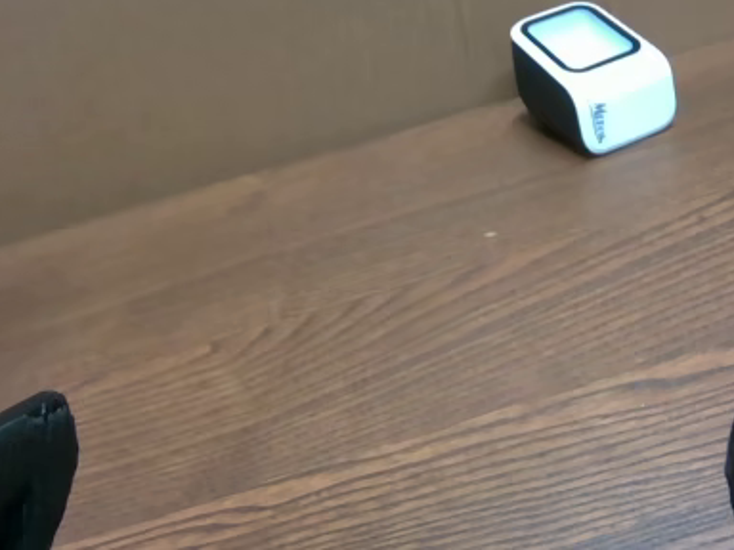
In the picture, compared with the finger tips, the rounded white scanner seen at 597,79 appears higher.
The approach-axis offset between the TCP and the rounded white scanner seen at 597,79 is 0.399m.
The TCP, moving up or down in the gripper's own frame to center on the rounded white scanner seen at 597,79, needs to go 0.048m down.
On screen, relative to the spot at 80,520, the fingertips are higher.
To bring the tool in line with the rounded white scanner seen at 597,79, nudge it right.
